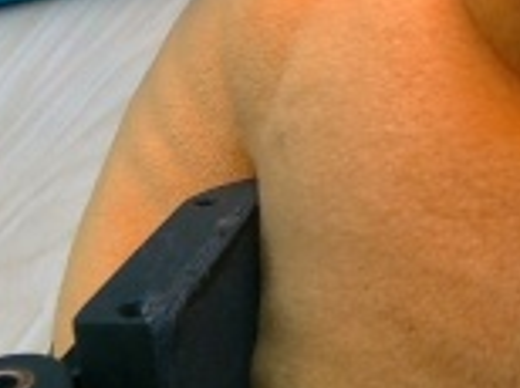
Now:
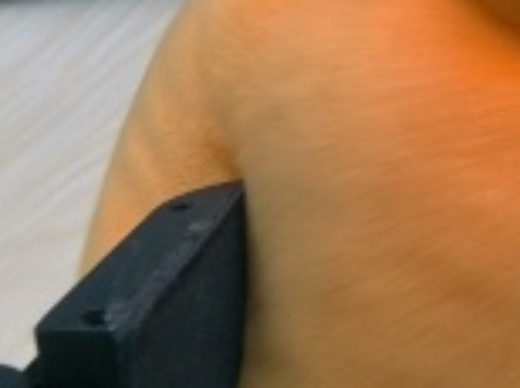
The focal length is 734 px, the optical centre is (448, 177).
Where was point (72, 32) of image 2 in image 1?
[23, 46]
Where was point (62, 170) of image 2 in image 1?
[21, 190]
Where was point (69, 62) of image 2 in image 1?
[22, 78]
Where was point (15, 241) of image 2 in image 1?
out of view
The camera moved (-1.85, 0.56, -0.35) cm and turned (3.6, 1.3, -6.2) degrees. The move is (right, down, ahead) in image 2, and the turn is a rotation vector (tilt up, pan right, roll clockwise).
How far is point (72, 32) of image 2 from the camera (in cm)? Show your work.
In image 1: (23, 46)
Lens distortion: small
Without the rotation = (23, 46) rotated by (-3.6, -1.3, 6.2) degrees = (20, 46)
Shift in x = 20 - 72 = -52 px
Pixels from centre = 20 - 448 = -428 px
Depth = (focal length * move right - pixels from centre * move ahead) / shift = (734 * (-1.85) - (-428) * (-0.35)) / (-52) = (-1357.9 - 149.8) / (-52) = -1507.7 / (-52) = 29.0 cm
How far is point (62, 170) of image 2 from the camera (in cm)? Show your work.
In image 1: (21, 190)
Lens distortion: small
Without the rotation = (21, 190) rotated by (-3.6, -1.3, 6.2) degrees = (-3, 189)
Shift in x = -3 - 62 = -65 px
Pixels from centre = -3 - 448 = -451 px
Depth = (focal length * move right - pixels from centre * move ahead) / shift = (734 * (-1.85) - (-451) * (-0.35)) / (-65) = (-1357.9 - 157.85) / (-65) = -1515.75 / (-65) = 23.3 cm
